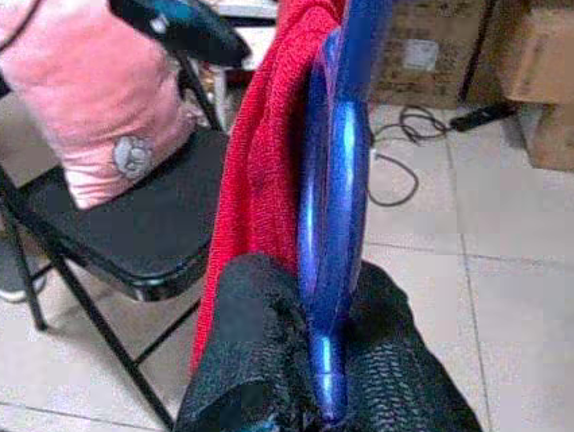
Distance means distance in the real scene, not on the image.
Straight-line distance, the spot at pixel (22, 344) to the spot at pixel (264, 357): 1.179 m.
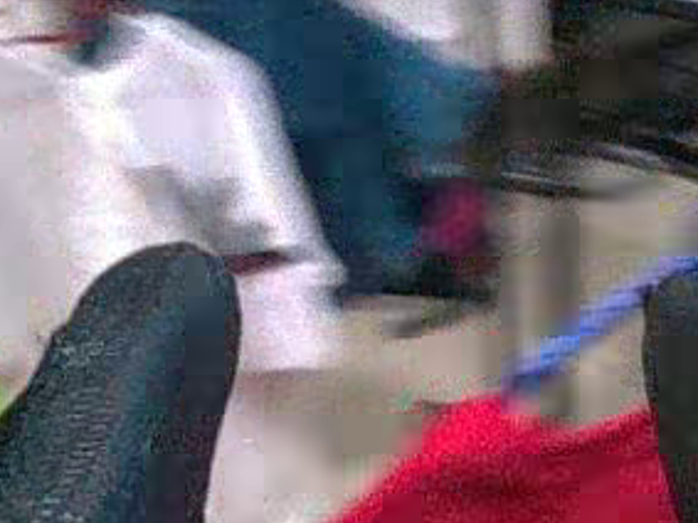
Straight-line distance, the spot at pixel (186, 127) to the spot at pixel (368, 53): 0.170 m.
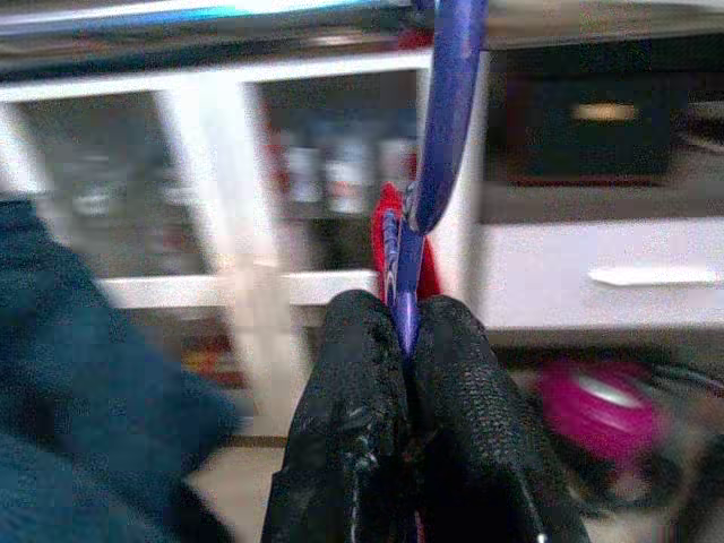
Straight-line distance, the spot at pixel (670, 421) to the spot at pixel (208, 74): 1.036 m.
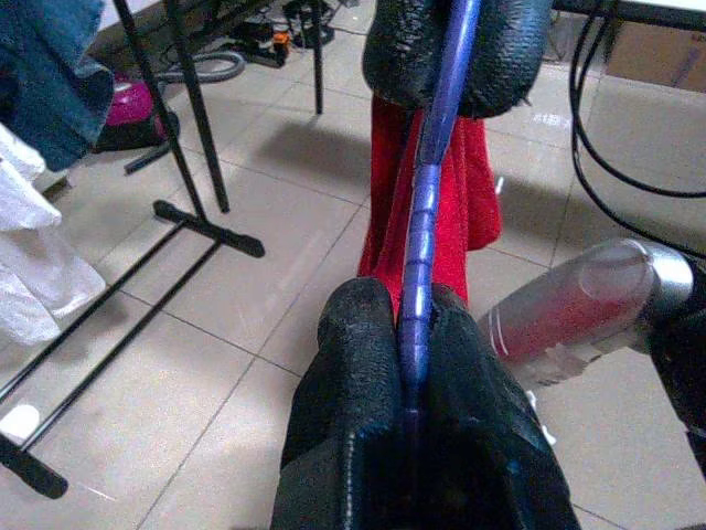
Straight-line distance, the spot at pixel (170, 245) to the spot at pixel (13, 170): 0.611 m.
